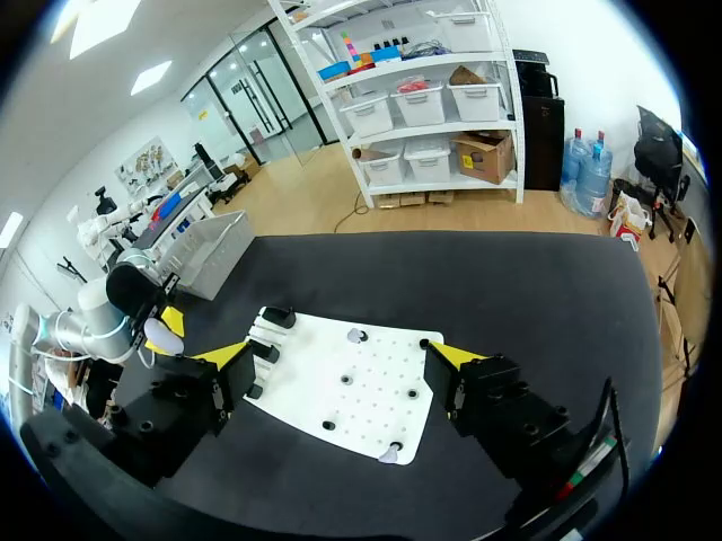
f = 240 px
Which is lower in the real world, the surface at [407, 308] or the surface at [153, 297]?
surface at [407, 308]

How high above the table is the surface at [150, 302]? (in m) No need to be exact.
0.17

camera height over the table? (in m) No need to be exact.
0.27

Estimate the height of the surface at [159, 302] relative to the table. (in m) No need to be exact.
0.16

